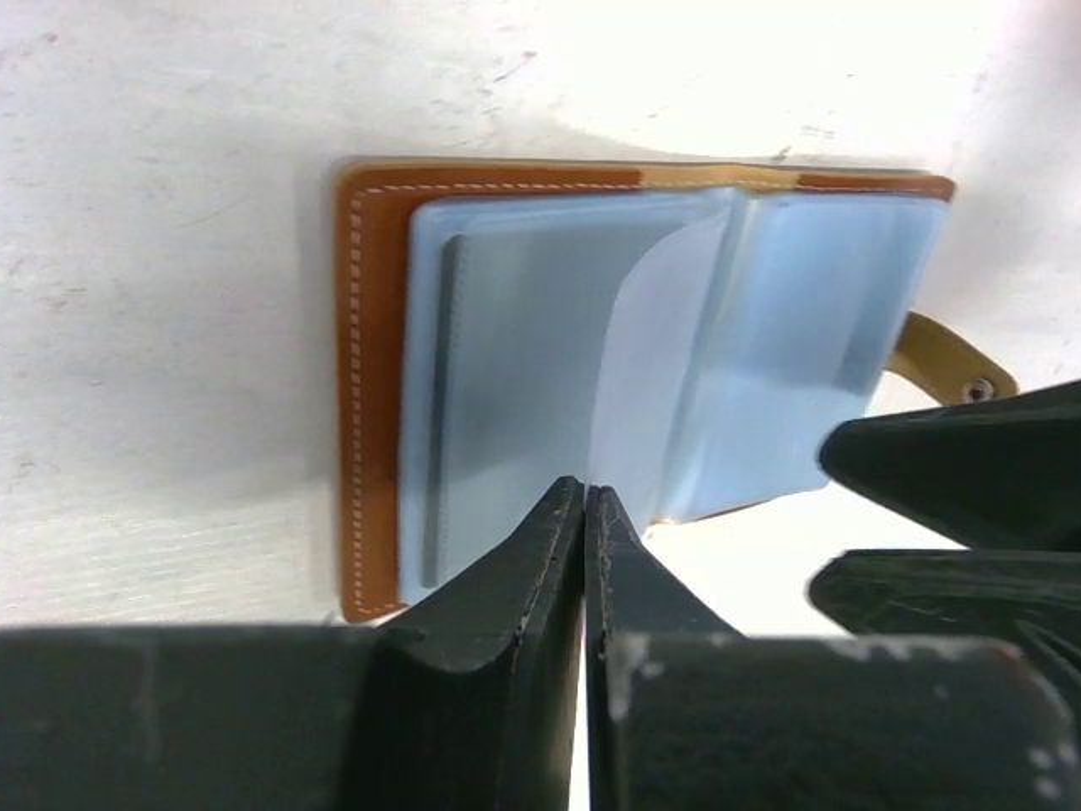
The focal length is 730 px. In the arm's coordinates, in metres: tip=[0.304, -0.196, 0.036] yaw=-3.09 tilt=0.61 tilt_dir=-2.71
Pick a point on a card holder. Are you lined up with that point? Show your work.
Card holder: at (617, 321)
Going straight down, the gripper lands at: (537, 440)
Gap right in the picture ≈ 0.022 m
Gap up in the picture ≈ 0.023 m
Picture right, in the arm's axes = (cos(yaw), sin(yaw)) = (cos(-3.09), sin(-3.09)) = (-0.999, -0.052)
Picture up, in the arm's axes = (-sin(yaw), cos(yaw)) = (0.052, -0.999)
Move = gap right * picture right + gap up * picture up = 0.022 * (-0.999, -0.052) + 0.023 * (0.052, -0.999) = (-0.021, -0.024) m
Target = tip + move = (0.304, -0.196) + (-0.021, -0.024) = (0.283, -0.220) m
Distance to move = sqrt((-0.021)^2 + (-0.024)^2) = 0.032 m
Lined up (within 0.02 m)? 0.032 >= 0.02, so no
